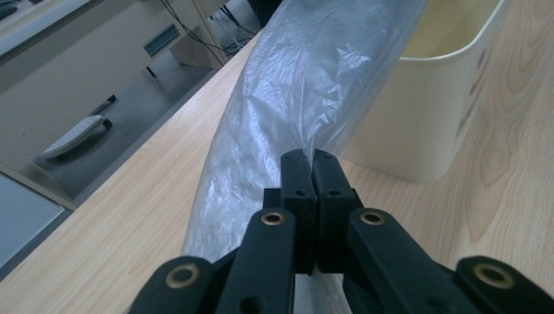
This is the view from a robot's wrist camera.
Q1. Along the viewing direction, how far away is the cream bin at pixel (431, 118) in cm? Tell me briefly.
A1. About 20.7 cm.

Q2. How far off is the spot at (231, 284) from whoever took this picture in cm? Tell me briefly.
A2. Roughly 5.1 cm from the viewpoint.

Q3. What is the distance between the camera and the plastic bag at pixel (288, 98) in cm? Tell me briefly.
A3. 14.0 cm.

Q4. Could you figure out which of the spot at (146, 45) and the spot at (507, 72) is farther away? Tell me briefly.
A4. The spot at (146, 45) is further.

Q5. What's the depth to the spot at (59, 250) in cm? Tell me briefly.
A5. Approximately 37.8 cm.

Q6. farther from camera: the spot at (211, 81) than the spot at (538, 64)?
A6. yes

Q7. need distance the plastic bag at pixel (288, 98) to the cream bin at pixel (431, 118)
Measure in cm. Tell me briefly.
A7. Approximately 12.7 cm.

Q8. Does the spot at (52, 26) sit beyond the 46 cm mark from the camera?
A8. yes

